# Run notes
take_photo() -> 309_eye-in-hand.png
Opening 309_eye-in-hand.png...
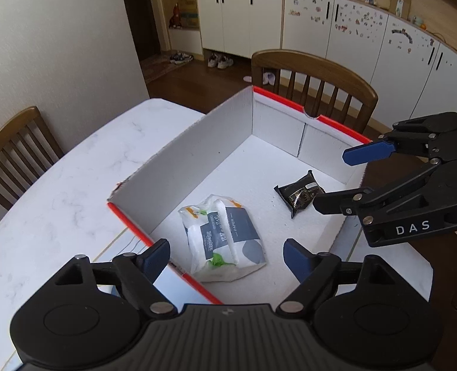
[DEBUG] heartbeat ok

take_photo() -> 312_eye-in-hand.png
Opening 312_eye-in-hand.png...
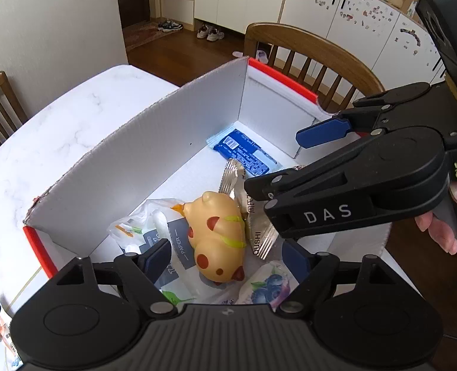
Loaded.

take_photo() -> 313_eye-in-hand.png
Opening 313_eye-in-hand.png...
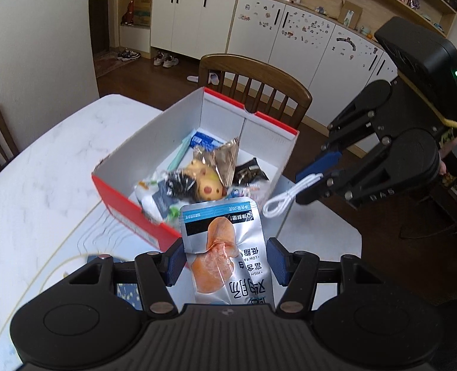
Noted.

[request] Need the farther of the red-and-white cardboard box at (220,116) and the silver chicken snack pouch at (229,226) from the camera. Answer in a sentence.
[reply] The red-and-white cardboard box is the more distant one.
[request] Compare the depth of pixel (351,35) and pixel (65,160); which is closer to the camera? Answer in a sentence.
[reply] That would be pixel (65,160).
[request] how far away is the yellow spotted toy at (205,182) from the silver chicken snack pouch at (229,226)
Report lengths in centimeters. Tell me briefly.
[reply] Close to 20.3 cm.
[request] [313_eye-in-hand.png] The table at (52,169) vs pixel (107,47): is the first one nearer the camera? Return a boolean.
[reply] True
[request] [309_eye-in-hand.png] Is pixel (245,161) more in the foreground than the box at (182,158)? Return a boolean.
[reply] False
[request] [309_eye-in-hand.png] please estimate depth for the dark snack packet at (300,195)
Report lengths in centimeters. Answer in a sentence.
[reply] The camera is 30.2 cm from the dark snack packet at (300,195).
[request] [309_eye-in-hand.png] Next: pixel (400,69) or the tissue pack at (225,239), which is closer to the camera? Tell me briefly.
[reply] The tissue pack at (225,239), by the look of it.
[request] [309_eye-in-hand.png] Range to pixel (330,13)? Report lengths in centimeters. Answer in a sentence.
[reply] It's roughly 111.7 cm from the lens.
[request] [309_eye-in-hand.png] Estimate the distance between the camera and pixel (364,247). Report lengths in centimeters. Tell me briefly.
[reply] Approximately 27.6 cm.
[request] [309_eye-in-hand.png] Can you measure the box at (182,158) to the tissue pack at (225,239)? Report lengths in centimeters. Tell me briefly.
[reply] 12.2 cm
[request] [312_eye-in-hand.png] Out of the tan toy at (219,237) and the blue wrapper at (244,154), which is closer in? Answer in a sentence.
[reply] The tan toy is nearer.
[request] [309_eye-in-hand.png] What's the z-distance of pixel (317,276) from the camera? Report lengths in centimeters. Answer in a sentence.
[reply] I'd estimate 7.6 cm.
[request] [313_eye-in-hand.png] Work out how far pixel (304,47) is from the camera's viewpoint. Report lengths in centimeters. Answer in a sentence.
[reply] That's 142.4 cm.
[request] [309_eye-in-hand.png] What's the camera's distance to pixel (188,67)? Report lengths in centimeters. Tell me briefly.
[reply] About 227.0 cm.
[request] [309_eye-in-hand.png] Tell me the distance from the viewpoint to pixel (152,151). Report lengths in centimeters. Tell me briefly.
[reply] Maybe 40.9 cm.
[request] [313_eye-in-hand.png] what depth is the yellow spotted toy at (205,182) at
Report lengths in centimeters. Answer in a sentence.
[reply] It's 33.2 cm away.
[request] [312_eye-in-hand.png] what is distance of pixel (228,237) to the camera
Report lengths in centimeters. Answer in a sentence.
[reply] Its depth is about 16.7 cm.
